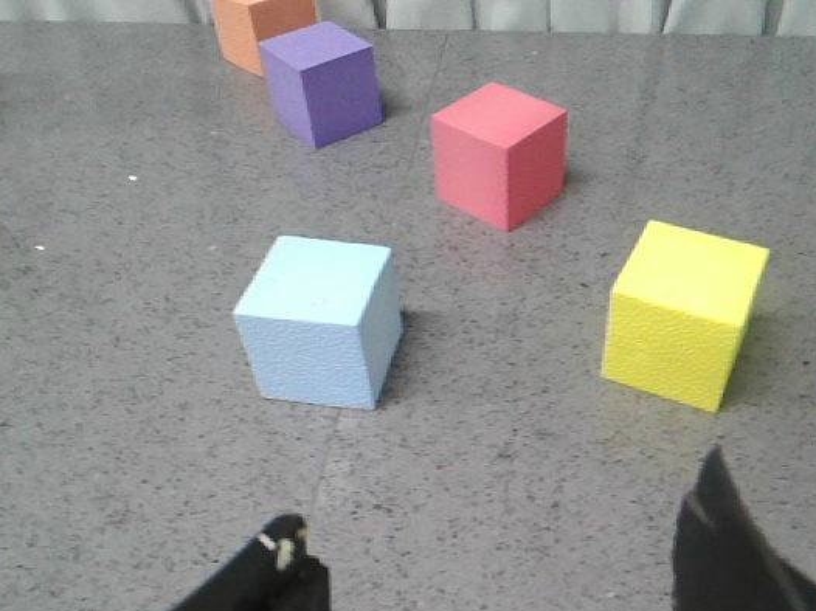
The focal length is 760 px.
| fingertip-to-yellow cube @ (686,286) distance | 26.2 cm |
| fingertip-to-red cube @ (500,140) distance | 37.0 cm |
